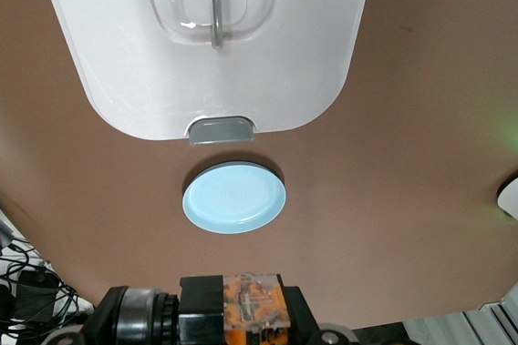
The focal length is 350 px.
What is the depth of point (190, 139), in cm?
35.1
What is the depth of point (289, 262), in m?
0.851
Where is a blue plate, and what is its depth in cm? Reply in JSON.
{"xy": [235, 197], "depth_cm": 64.8}
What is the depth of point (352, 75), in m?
0.501
